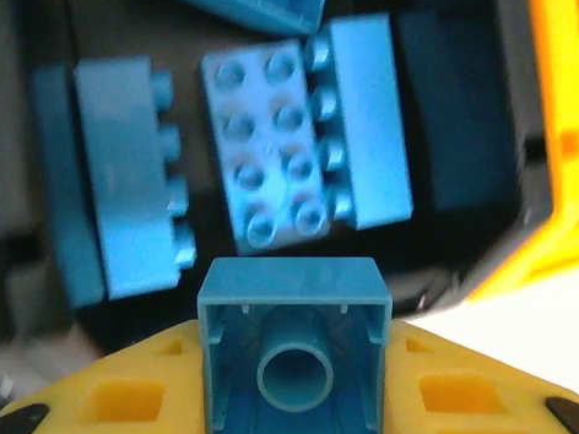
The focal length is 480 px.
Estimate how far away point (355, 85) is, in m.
0.15
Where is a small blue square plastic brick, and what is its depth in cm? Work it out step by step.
Pixel: (146, 248)
Edges: (119, 59), (154, 289)
Apparent size = √((154 − 119)² + (289 − 59)²) = 233 px
Actual size ≈ 6.4 cm
Distance from the camera = focal length × actual size / apparent size = 480 × 6.4 / 233 = 13.2 cm
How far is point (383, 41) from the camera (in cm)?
14.8
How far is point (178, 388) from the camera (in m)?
0.07
